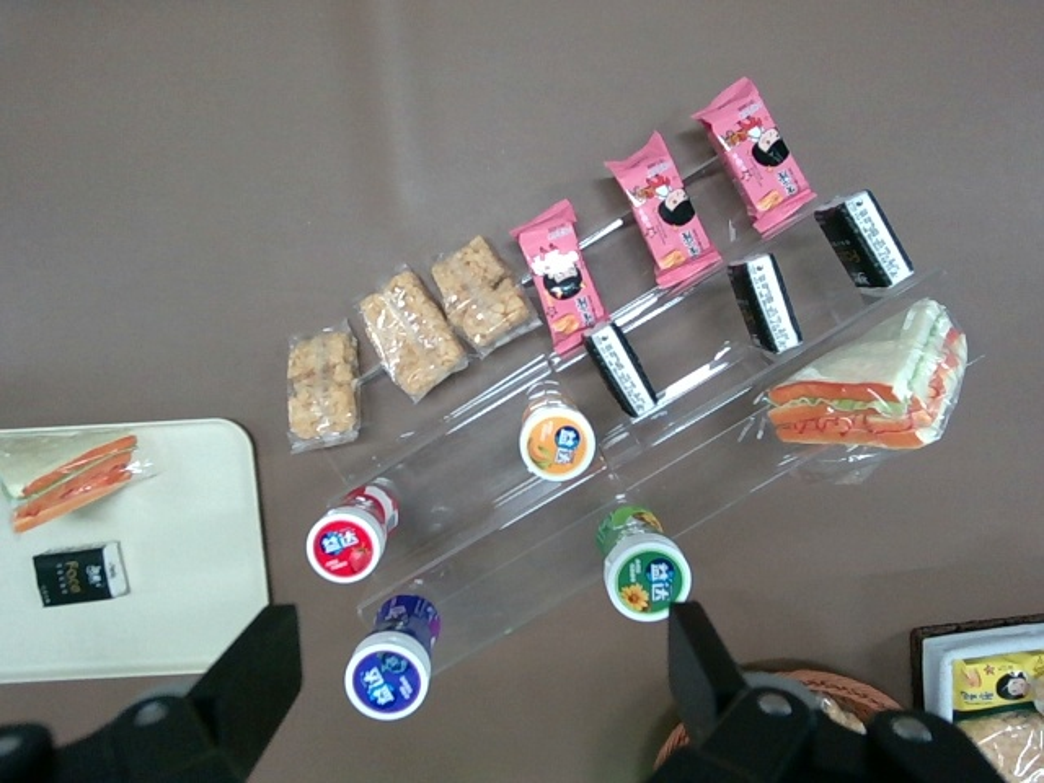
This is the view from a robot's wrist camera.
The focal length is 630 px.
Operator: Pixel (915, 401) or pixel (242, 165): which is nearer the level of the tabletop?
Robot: Pixel (242, 165).
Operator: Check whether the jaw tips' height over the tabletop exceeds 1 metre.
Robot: Nope.
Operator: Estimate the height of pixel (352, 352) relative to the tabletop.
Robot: Approximately 0.02 metres.
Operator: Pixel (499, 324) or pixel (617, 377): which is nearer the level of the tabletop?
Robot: Pixel (499, 324).
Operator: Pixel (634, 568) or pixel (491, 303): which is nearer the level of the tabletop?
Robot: Pixel (491, 303).
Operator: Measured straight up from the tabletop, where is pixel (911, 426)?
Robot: Approximately 0.25 metres.
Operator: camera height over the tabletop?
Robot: Approximately 0.62 metres.
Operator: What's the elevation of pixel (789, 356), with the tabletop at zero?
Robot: Approximately 0.15 metres.
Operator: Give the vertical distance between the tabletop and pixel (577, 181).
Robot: Approximately 0.00 metres.
